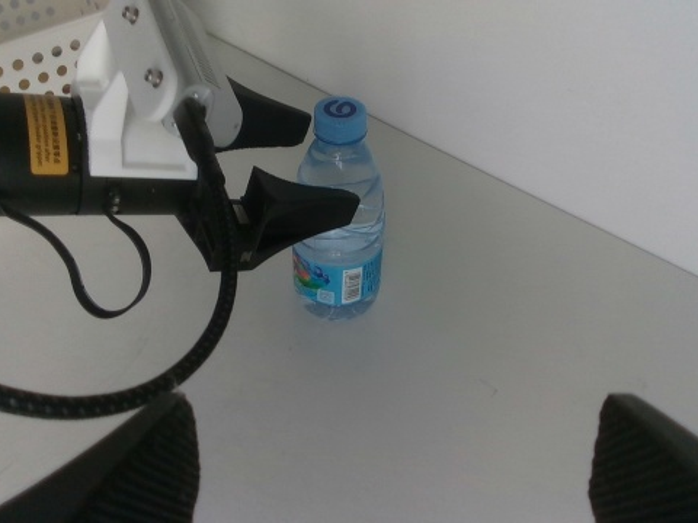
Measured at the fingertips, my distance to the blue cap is 0.301 m.
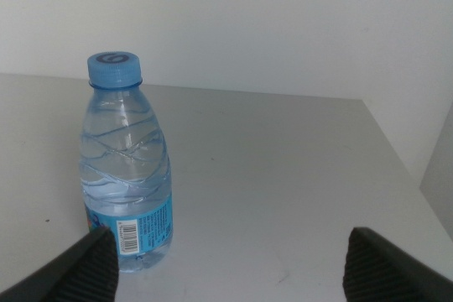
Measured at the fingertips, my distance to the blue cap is 0.140 m.
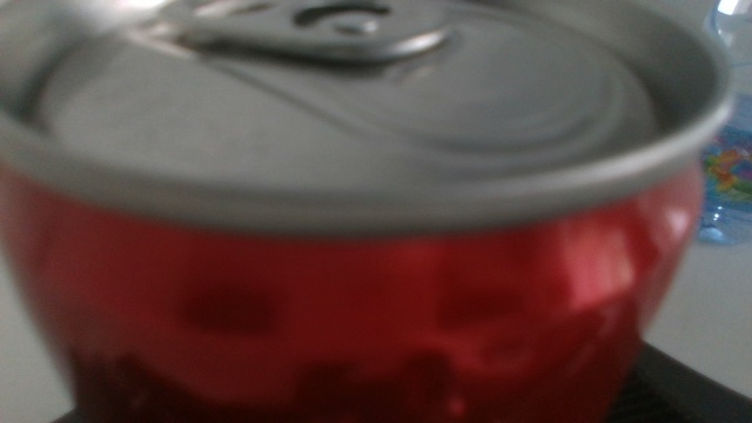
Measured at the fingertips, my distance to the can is 0.177 m.
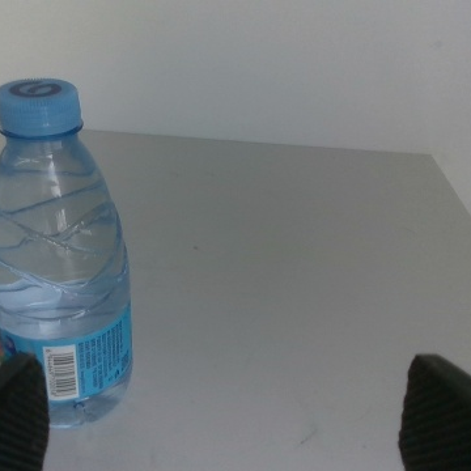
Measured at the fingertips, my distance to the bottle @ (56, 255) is 0.139 m.
